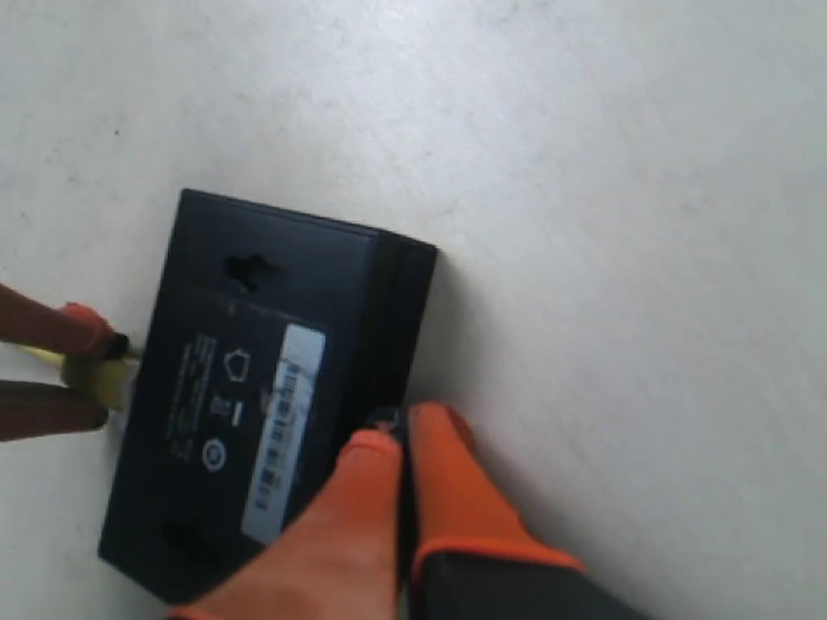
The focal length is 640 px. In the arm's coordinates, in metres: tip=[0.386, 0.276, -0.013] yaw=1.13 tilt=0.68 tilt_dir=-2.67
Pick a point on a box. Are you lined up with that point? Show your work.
Box: pixel (246, 386)
Going straight down, the gripper lands at: (425, 445)
Gap right in the image ~ -0.023 m
Gap up in the image ~ 0.013 m
Image right, in the arm's axes = (cos(yaw), sin(yaw)) = (cos(1.13), sin(1.13)) = (0.427, 0.904)
Image up, in the arm's axes = (-sin(yaw), cos(yaw)) = (-0.904, 0.427)
Move = gap right * image right + gap up * image up = -0.023 * (0.427, 0.904) + 0.013 * (-0.904, 0.427) = (-0.022, -0.015) m
Target = tip + move = (0.386, 0.276) + (-0.022, -0.015) = (0.364, 0.261) m
Length of the move = sqrt((-0.022)**2 + (-0.015)**2) = 0.027 m
Lined up (within 0.02 m)? 0.027 >= 0.02, so no
